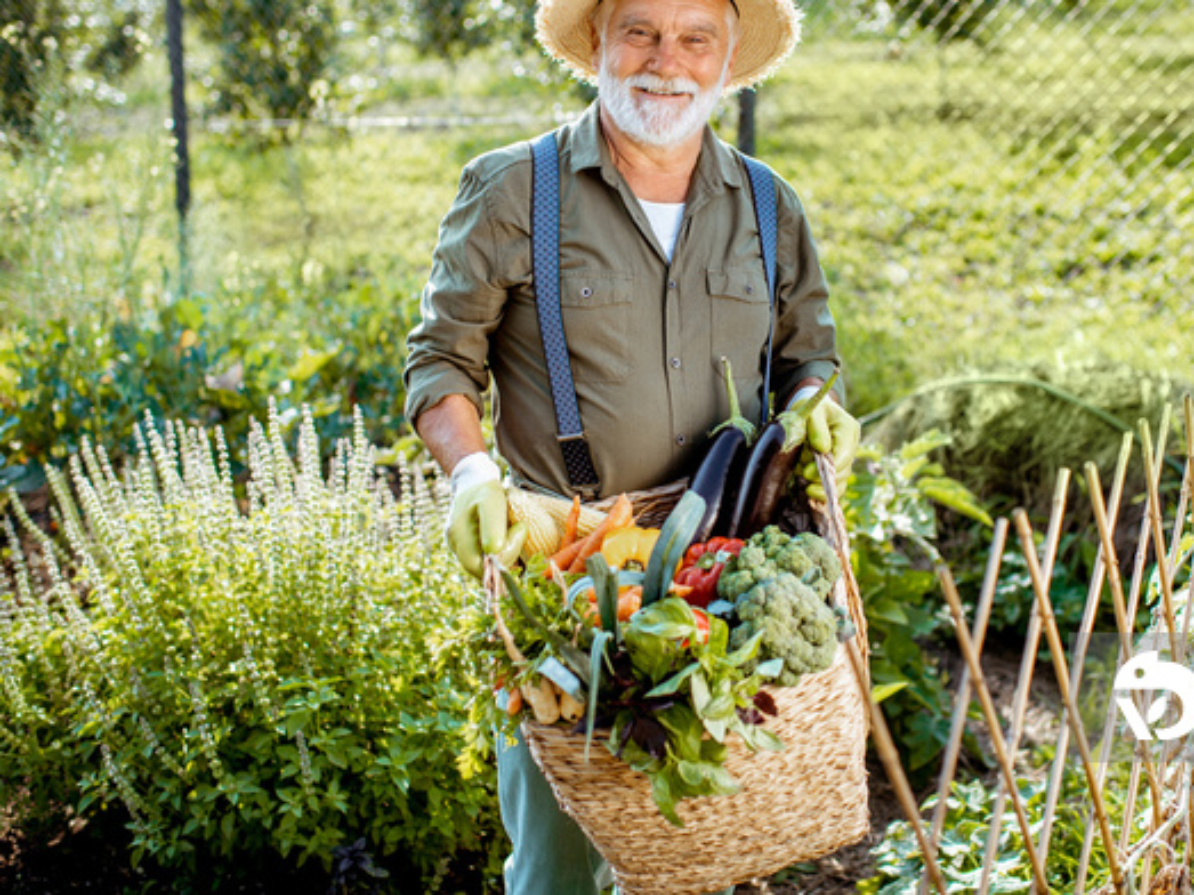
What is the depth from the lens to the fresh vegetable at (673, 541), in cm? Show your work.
Opposite edges: (697, 492), (642, 607)
Actual size across the view ≈ 17.3 cm
Size in the image = √((697 - 642)² + (607 - 492)²) = 127 px
Focal length ≈ 1160 px
Depth = focal length × actual size / size in the image = 1160 × 17.3 / 127 = 158.0 cm
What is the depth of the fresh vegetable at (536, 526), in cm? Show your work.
Opposite edges: (511, 484), (511, 561)
Actual size across the view ≈ 12.4 cm
Size in the image = 561 - 484 = 77 px
Depth = focal length × actual size / size in the image = 1160 × 12.4 / 77 = 186.8 cm
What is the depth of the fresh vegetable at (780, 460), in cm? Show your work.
Opposite edges: (836, 368), (758, 531)
Actual size across the view ≈ 29.6 cm
Size in the image = √((836 - 758)² + (531 - 368)²) = 181 px
Depth = focal length × actual size / size in the image = 1160 × 29.6 / 181 = 189.7 cm
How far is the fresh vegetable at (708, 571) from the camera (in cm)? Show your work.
Opposite edges: (726, 536), (690, 604)
Actual size across the view ≈ 11.1 cm
Size in the image = √((726 - 690)² + (604 - 536)²) = 77 px
Depth = focal length × actual size / size in the image = 1160 × 11.1 / 77 = 167.2 cm
